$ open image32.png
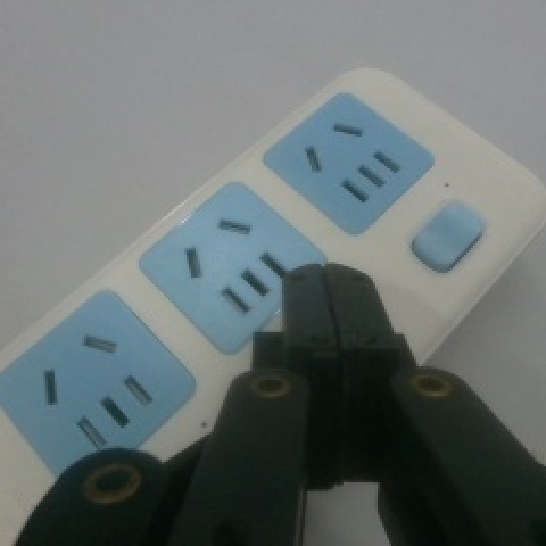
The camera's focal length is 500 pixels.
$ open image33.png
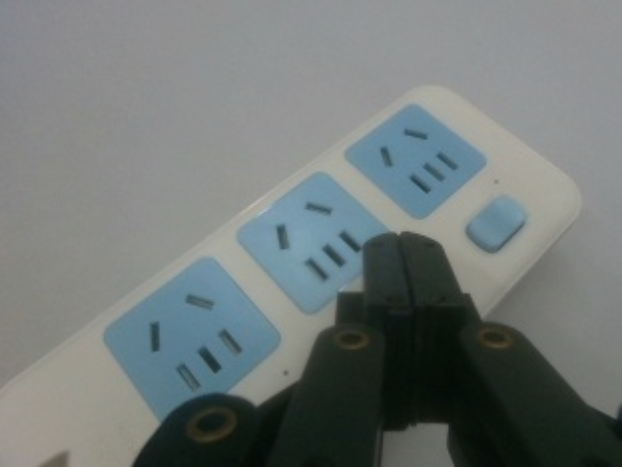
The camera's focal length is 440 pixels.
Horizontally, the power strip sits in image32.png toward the left.
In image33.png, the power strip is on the right.
